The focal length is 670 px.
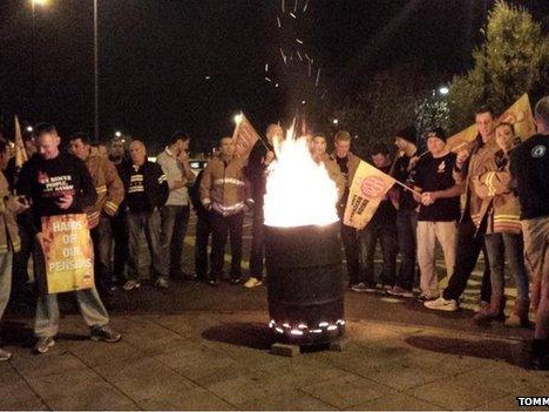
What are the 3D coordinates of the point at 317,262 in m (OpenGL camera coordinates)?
(0.38, -0.50, -5.96)

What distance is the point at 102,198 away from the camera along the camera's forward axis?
8.88m

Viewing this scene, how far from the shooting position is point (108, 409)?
4.82 metres

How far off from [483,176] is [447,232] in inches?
41.6

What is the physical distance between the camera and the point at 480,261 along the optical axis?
12.0 m

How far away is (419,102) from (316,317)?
34.9 m

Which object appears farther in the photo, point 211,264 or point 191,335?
point 211,264

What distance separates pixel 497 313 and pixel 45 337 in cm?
461

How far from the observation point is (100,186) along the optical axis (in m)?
8.84

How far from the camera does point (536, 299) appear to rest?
618 centimetres

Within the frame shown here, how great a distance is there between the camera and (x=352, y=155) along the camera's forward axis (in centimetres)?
933

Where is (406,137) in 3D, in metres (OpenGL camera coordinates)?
(1.74, 0.90, -8.88)

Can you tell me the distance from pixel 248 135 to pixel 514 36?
22379 mm

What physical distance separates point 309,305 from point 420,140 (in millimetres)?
36079

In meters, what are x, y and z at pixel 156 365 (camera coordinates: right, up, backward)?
(-1.02, -1.38, -5.80)

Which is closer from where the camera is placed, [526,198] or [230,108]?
[526,198]

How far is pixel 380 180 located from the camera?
8.38 metres

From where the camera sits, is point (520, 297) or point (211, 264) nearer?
point (520, 297)

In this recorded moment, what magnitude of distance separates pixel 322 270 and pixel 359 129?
33.5m

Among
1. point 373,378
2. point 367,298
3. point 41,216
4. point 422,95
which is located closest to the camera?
point 373,378

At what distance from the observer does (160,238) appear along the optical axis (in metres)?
9.89

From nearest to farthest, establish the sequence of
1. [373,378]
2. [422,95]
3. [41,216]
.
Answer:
[373,378], [41,216], [422,95]

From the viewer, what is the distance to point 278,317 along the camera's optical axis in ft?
20.1
